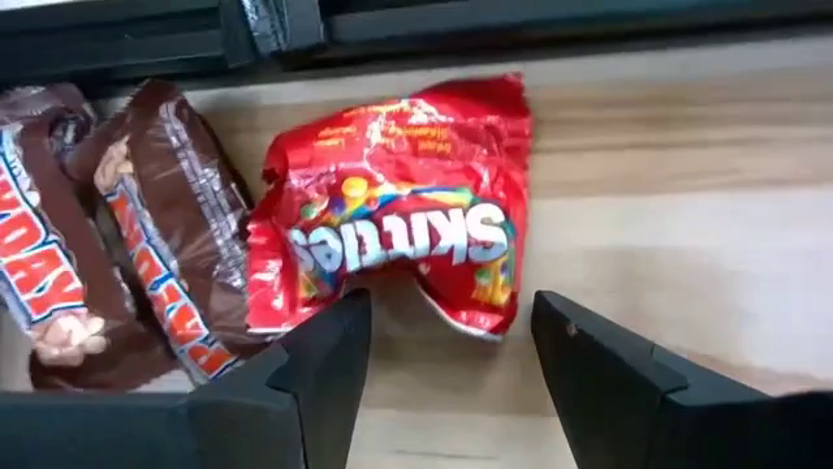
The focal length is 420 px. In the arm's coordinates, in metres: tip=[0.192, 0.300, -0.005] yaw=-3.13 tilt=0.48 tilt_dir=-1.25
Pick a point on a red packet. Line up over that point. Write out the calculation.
Red packet: at (392, 210)
Spot straight below the gripper: (458, 311)
Offset right in the picture ~ -0.013 m
Offset up in the picture ~ 0.023 m
Picture right, in the arm's axes = (cos(yaw), sin(yaw)) = (cos(-3.13), sin(-3.13)) = (-1.000, -0.012)
Picture up, in the arm's axes = (-sin(yaw), cos(yaw)) = (0.012, -1.000)
Move = offset right * picture right + offset up * picture up = -0.013 * (-1.000, -0.012) + 0.023 * (0.012, -1.000) = (0.013, -0.023) m
Target = tip + move = (0.192, 0.300) + (0.013, -0.023) = (0.205, 0.277) m
Length of the move = sqrt(0.013**2 + (-0.023)**2) = 0.026 m
Already lined up (within 0.02 m)? 0.026 >= 0.02, so no
